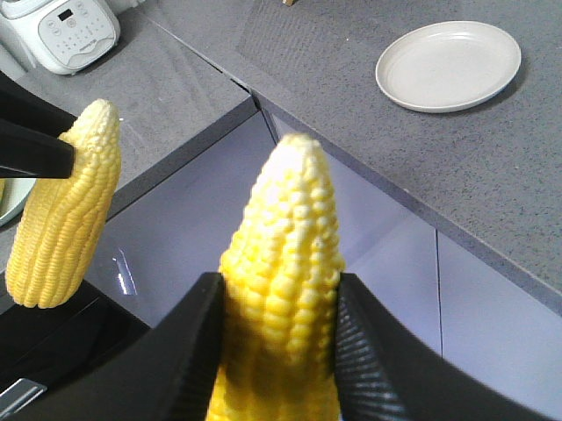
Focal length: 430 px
> Give me the depth of point column 157, row 264. Give it in centimeters. Return JSON.
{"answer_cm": 87.0}
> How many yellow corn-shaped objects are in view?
Two
> Give me the depth of point column 281, row 215. Give it in centimeters. Return JSON.
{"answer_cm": 10.5}
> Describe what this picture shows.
A wrist or gripper camera looks down at a kitchen-like scene, with a yellow corn-shaped object between dark gripper fingers in front of grey counters.
> Is point column 354, row 159 nearer to the point the photo was taken from than the white rice cooker at column 61, row 30? Return JSON.
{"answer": true}
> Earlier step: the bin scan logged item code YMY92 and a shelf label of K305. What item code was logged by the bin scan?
The bin scan logged item code YMY92.
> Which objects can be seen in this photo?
There are two yellow corn-shaped objects, dark gripper fingers, a white plate, a white appliance and grey speckled countertops.
